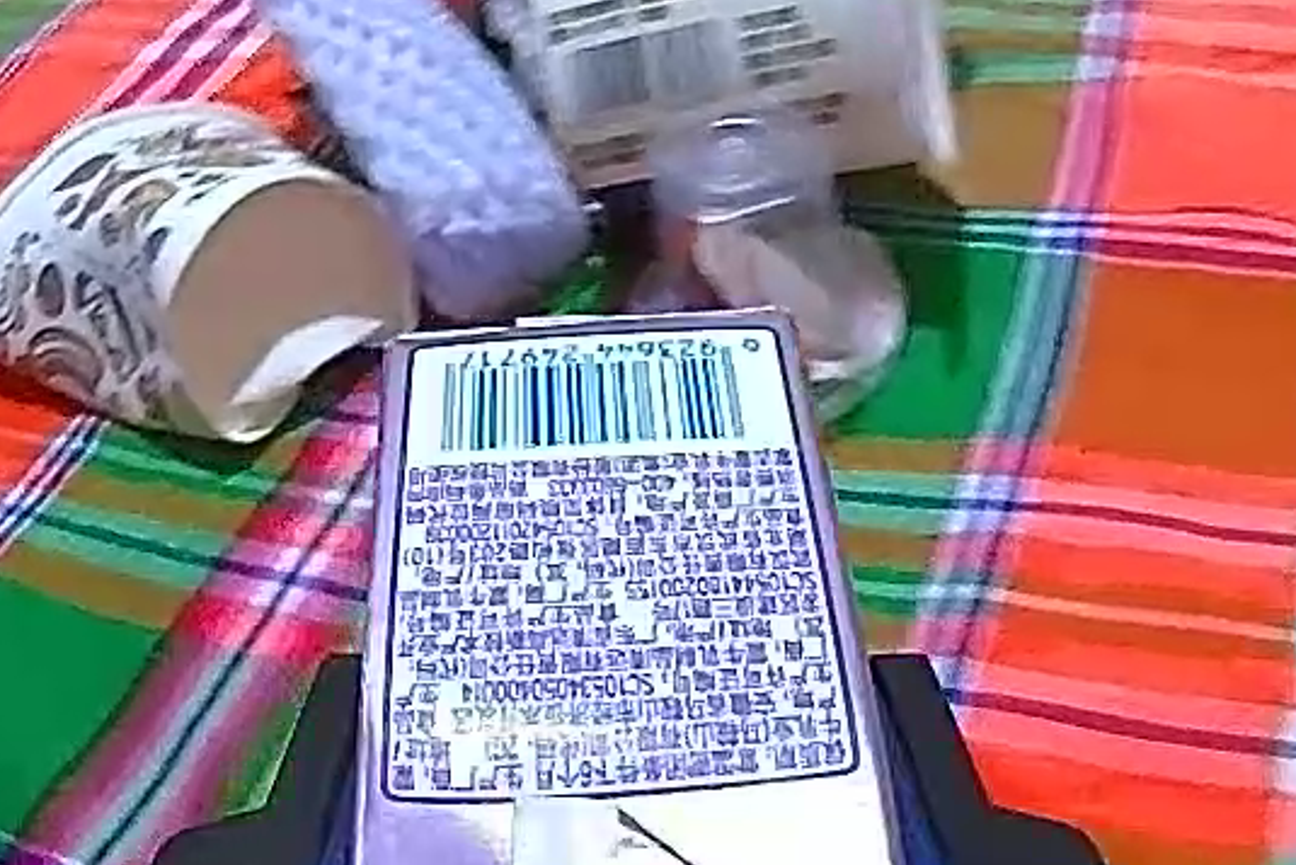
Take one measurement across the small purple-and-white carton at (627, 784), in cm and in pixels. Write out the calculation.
Actual span ≈ 3.6 cm
Opposite edges: (357, 810), (888, 759)
Span in pixels = sqrt((888 - 357)^2 + (810 - 759)^2) = 533 px
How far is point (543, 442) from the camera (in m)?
0.120
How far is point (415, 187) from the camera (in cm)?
25.2
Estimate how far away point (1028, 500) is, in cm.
20.7
